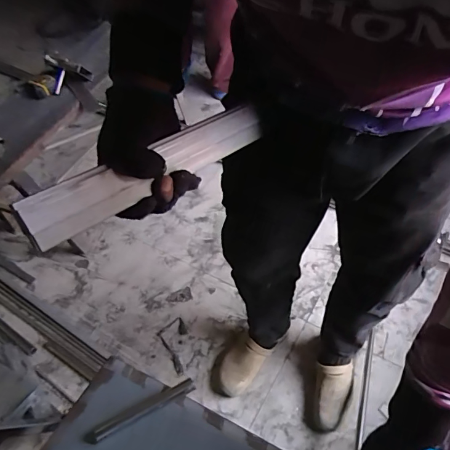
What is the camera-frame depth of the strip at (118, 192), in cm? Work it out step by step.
Opposite edges: (22, 231), (258, 122)
Actual size across the line of sight ≈ 28.0 cm
Size in pixels = √((258 − 22)² + (231 − 122)²) = 260 px
Focal length ≈ 390 px
Depth = focal length × actual size ÷ size in pixels = 390 × 28.0 ÷ 260 = 42.0 cm
